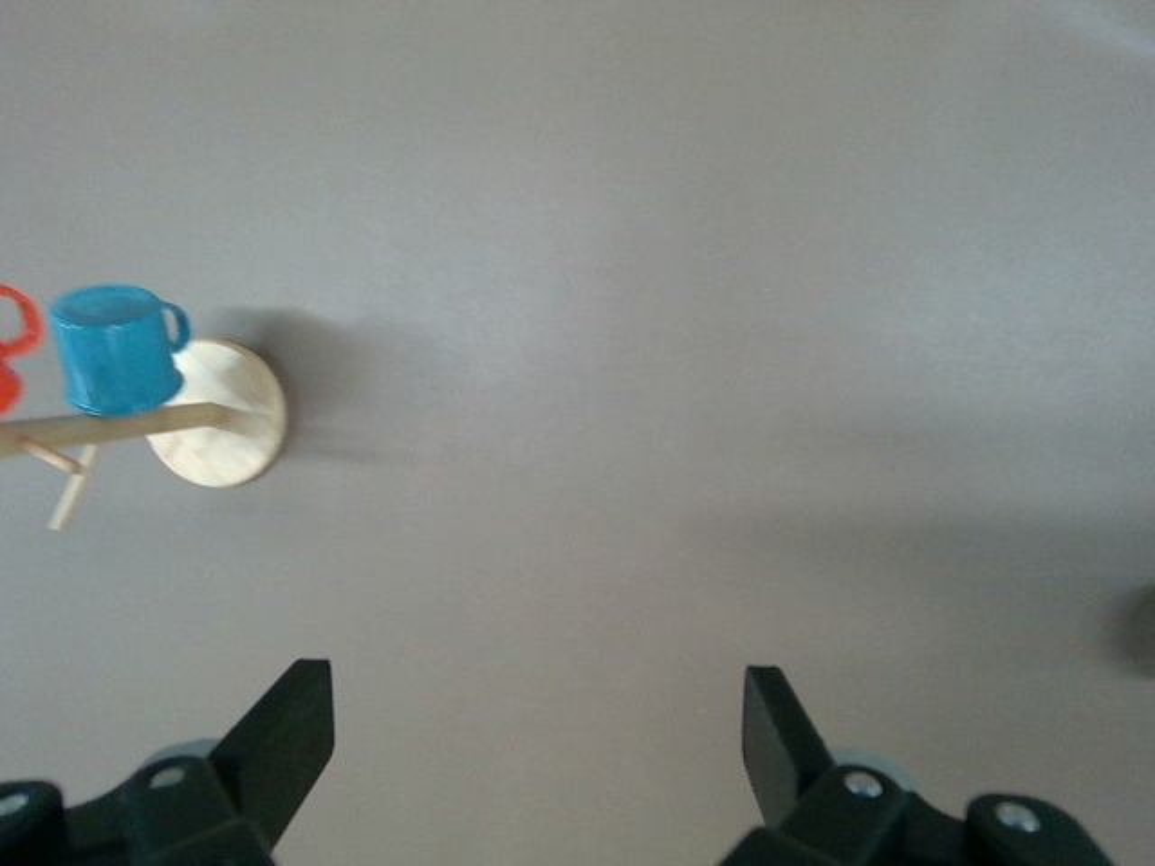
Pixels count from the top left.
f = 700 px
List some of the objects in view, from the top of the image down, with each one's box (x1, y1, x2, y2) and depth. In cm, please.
blue mug: [51, 285, 191, 417]; 45.9 cm
red mug: [0, 285, 43, 415]; 39.1 cm
wooden mug rack: [0, 339, 287, 530]; 60.0 cm

